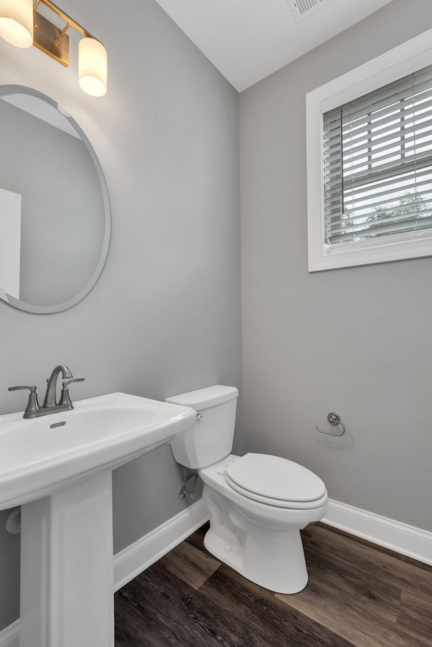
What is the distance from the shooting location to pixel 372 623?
1.13 meters

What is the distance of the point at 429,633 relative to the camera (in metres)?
1.09

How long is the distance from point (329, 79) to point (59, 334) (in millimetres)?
1923

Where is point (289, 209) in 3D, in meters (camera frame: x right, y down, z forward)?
(0.44, -0.68, 1.88)

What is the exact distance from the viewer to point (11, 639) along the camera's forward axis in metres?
0.97

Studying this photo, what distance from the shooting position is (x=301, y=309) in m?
1.83

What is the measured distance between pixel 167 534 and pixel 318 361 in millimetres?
1160

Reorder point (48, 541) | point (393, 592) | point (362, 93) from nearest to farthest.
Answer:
point (48, 541) → point (393, 592) → point (362, 93)

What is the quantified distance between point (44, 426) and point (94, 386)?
30 cm

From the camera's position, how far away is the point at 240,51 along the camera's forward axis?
5.92 ft

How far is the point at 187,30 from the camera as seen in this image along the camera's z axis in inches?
66.2

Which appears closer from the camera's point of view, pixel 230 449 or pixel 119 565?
pixel 119 565

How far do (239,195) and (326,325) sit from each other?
1049 millimetres

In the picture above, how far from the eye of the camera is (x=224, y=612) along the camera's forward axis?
1166 mm

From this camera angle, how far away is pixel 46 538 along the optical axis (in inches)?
30.4

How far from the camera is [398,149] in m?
1.57

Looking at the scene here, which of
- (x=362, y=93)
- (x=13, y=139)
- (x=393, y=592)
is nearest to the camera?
(x=13, y=139)

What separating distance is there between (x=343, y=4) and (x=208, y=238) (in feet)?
4.23

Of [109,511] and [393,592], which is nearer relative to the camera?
[109,511]

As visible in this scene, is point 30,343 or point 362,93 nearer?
point 30,343

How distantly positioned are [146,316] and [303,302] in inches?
36.0

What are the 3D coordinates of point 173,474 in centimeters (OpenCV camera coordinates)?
(-21, 75, 156)

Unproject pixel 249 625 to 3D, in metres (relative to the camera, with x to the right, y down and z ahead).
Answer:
(0.12, 1.08, 1.12)
